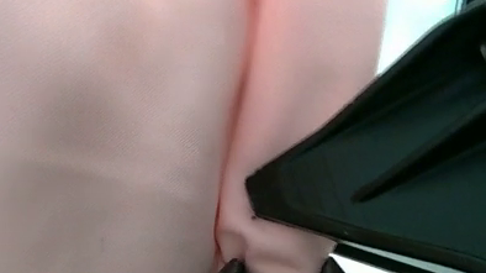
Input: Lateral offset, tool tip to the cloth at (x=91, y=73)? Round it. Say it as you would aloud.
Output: Left four centimetres.
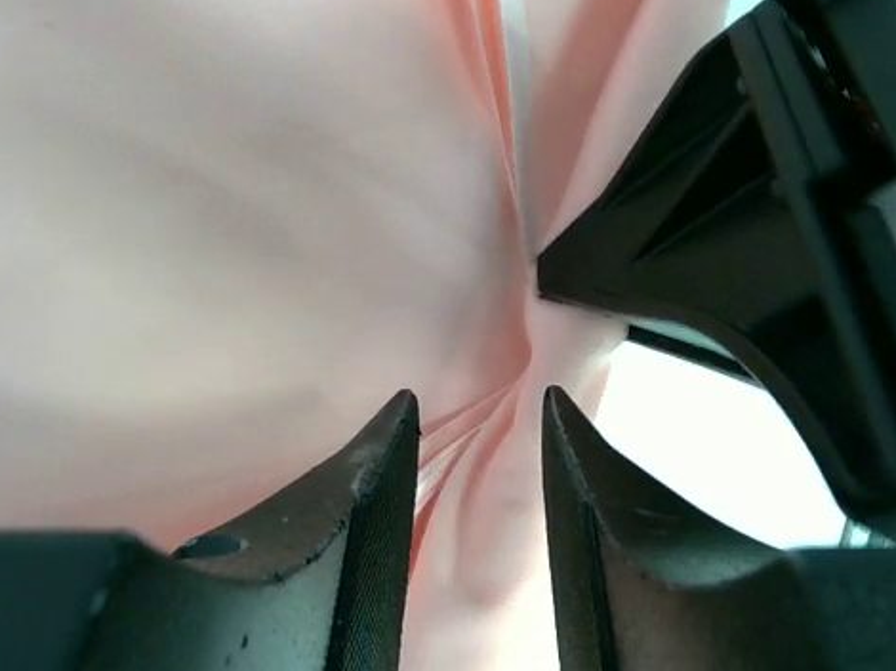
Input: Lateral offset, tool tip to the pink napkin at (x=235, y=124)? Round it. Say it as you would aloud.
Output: Left five centimetres.
